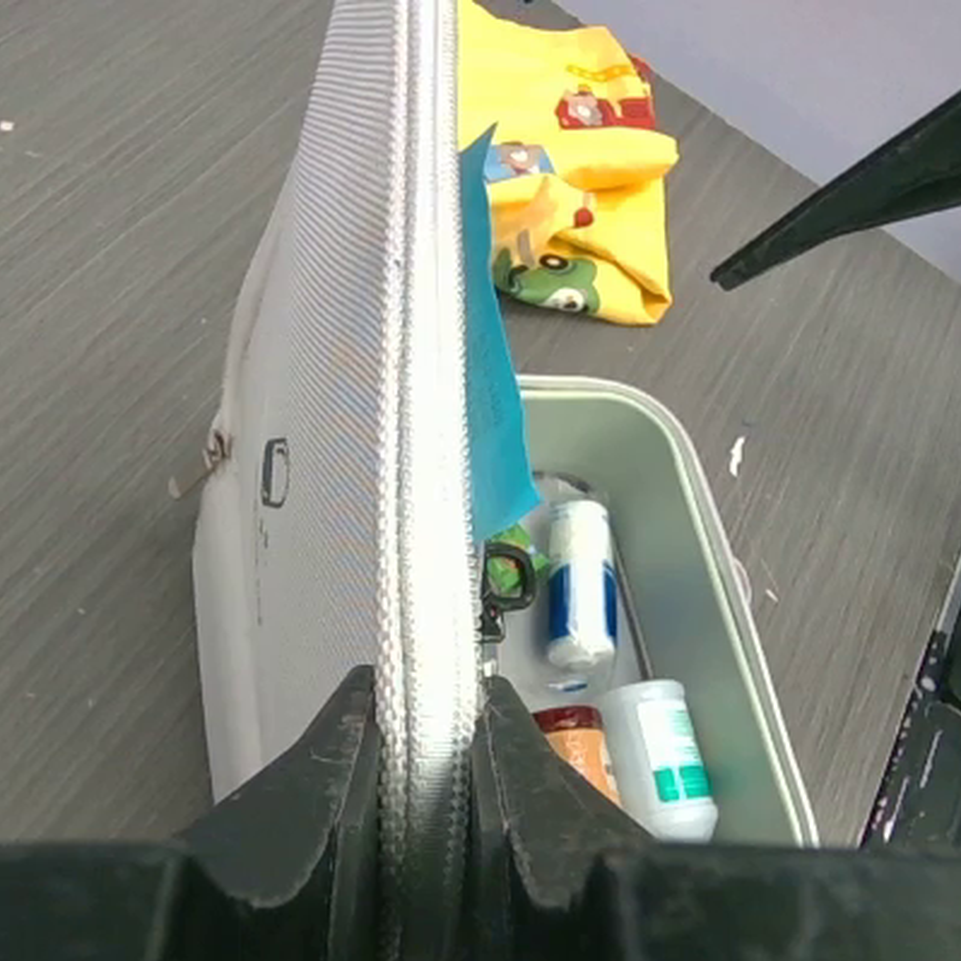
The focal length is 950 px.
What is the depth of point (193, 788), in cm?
39.8
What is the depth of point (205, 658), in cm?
40.4
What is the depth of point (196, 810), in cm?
39.7
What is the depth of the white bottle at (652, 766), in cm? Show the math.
Physical size: about 3.9 cm
Endpoints: (616, 777), (700, 754)
Size in the image = sqrt((700 - 616)^2 + (777 - 754)^2) = 87 px
Distance from the camera = focal length * physical size / size in the image = 950 * 3.9 / 87 = 42.6 cm
